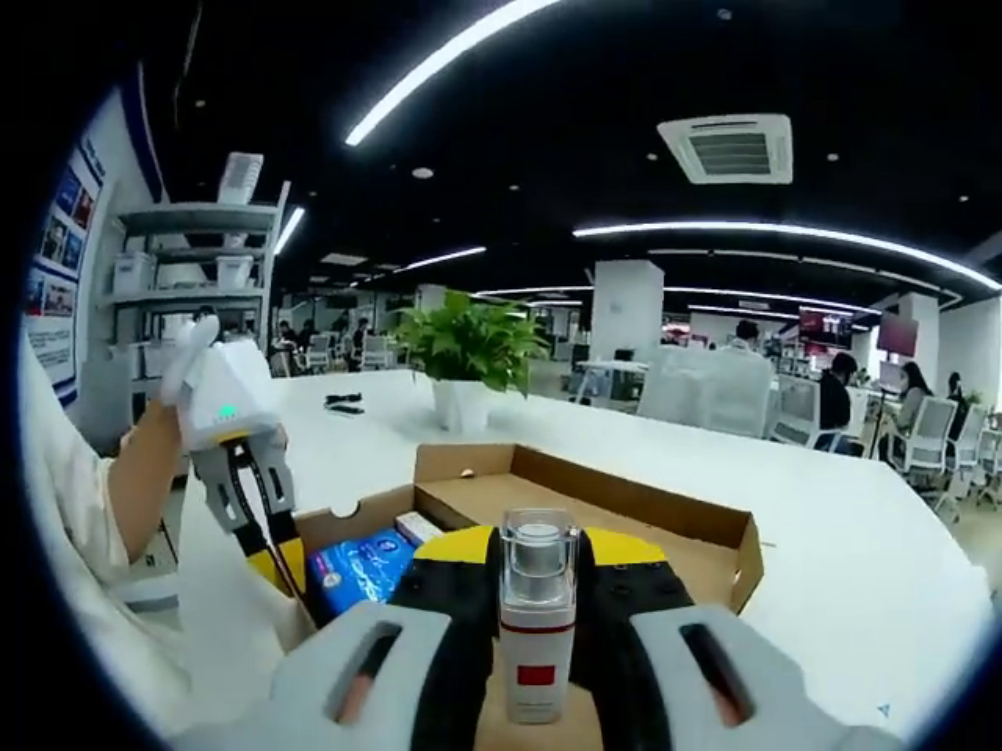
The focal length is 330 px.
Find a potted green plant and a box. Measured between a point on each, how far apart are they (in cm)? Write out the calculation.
Potted green plant: at (465, 357), depth ≈ 73.5 cm
Box: at (658, 524), depth ≈ 30.4 cm
Offset across the image ≈ 34.3 cm
Depth offset = 73.5 - 30.4 = 43.1 cm
Distance = sqrt(offset across the image^2 + depth offset^2) = sqrt(34.3^2 + 43.1^2) = 55.1 cm
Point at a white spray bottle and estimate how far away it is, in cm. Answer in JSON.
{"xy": [534, 634], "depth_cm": 9.1}
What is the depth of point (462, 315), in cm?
72.9
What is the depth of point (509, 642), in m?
0.093
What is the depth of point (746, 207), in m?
2.455
